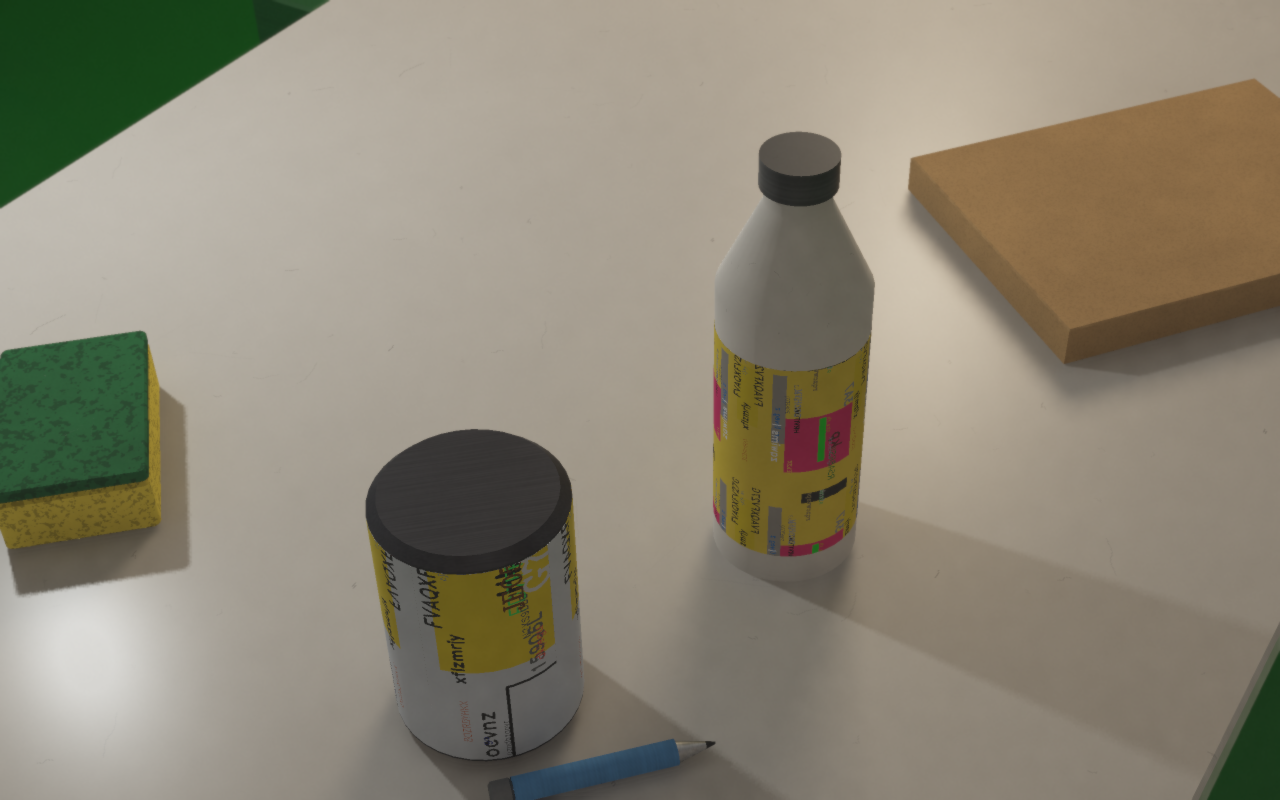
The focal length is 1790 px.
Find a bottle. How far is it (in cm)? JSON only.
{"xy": [791, 371], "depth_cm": 67.6}
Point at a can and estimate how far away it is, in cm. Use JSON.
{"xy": [478, 592], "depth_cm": 61.7}
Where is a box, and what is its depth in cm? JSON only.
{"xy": [1122, 217], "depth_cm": 91.1}
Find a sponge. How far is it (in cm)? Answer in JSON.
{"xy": [79, 439], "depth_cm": 77.8}
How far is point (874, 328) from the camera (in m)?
0.880
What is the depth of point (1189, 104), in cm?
99.3
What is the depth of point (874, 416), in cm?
82.9
